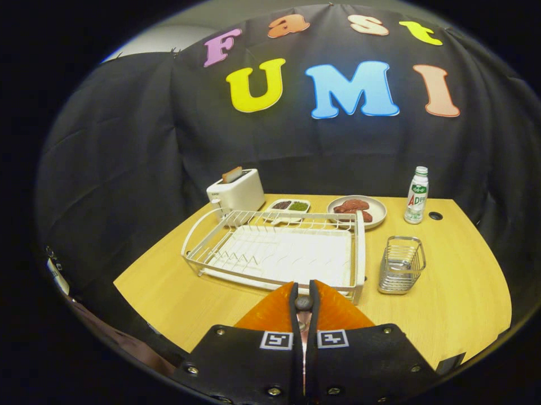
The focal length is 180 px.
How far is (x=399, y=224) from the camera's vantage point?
0.46m

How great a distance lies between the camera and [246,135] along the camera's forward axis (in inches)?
31.05

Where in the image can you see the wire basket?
(402,264)

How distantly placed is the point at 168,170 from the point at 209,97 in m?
0.49

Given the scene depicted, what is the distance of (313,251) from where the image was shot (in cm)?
44.8

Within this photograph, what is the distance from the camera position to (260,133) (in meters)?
0.76

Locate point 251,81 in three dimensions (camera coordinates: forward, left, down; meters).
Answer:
(0.640, 0.116, -0.602)

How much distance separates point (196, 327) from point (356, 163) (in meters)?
0.78

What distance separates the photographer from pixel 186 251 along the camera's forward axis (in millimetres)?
565

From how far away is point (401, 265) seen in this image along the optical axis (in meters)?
0.30

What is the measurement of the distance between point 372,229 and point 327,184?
335mm

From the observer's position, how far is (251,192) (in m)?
0.70

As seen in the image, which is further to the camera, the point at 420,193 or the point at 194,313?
the point at 420,193

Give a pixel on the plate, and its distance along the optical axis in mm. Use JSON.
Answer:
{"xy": [381, 214], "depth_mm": 520}

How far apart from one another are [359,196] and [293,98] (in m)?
0.52

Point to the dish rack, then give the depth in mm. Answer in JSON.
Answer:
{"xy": [358, 248], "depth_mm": 285}

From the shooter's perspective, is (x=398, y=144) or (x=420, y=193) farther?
(x=398, y=144)

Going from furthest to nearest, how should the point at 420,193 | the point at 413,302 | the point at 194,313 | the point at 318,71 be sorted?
the point at 318,71 → the point at 420,193 → the point at 194,313 → the point at 413,302

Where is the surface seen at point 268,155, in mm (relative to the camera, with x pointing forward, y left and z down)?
(798, 15, -239)

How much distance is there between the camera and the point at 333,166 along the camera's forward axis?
70.0cm
